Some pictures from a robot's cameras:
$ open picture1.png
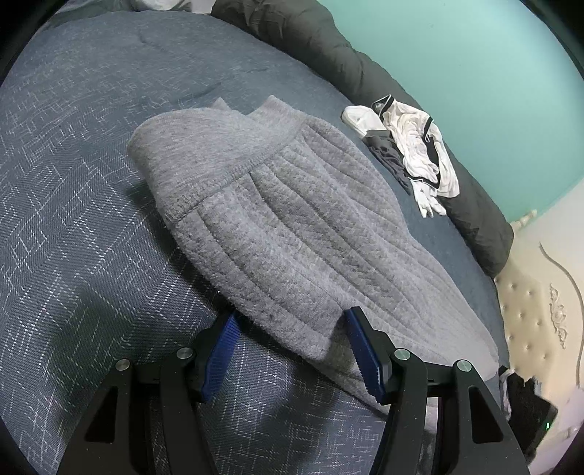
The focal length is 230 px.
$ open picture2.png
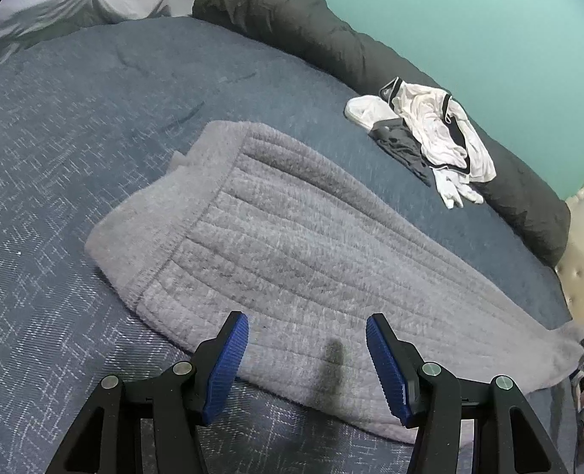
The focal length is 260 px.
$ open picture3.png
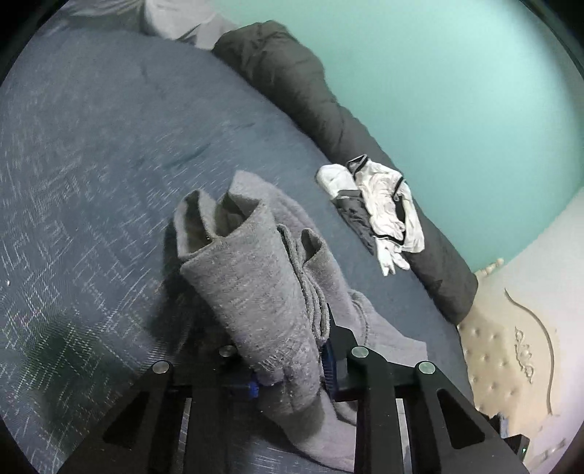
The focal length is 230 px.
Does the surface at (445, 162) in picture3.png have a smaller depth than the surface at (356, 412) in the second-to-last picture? no
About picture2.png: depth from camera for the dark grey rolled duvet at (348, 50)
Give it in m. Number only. 0.591
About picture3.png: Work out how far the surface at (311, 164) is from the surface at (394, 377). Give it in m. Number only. 0.586
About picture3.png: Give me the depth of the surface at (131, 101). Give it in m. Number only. 0.176
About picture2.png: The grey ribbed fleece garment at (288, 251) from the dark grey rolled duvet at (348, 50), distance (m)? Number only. 0.708
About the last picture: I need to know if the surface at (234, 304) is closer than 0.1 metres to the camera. yes
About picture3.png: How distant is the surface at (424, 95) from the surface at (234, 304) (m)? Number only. 1.226
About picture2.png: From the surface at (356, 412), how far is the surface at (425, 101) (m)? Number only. 0.765
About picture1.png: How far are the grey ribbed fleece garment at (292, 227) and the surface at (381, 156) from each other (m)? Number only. 0.431
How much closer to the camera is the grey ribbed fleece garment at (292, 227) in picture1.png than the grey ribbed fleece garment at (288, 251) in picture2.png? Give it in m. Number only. 0.035
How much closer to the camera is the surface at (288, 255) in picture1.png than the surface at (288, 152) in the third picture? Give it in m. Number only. 0.383
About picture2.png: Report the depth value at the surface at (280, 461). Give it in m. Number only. 0.110
